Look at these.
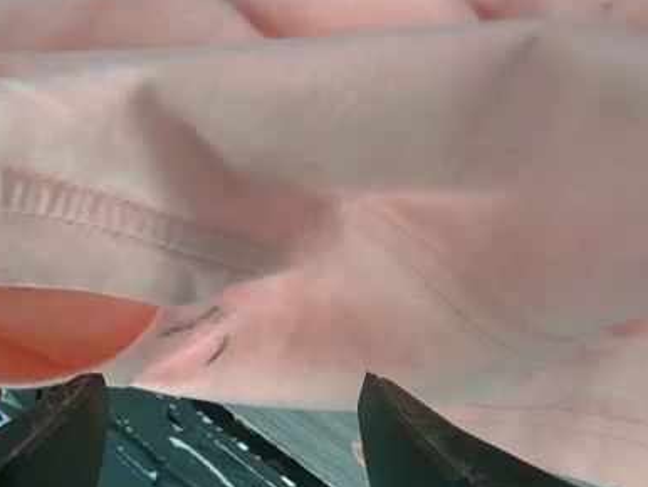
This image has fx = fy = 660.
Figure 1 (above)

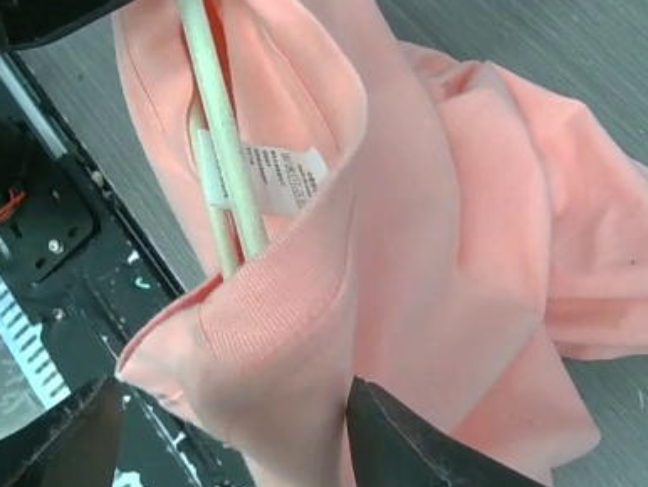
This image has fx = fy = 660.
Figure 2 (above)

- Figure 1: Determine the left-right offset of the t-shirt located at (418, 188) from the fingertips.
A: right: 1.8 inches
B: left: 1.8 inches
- A
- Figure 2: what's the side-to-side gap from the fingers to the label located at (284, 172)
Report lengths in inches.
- Right: 0.6 inches
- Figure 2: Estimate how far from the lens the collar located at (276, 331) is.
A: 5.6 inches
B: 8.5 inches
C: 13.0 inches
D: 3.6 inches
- A
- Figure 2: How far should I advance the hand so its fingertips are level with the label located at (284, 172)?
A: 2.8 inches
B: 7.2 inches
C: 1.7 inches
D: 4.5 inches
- A
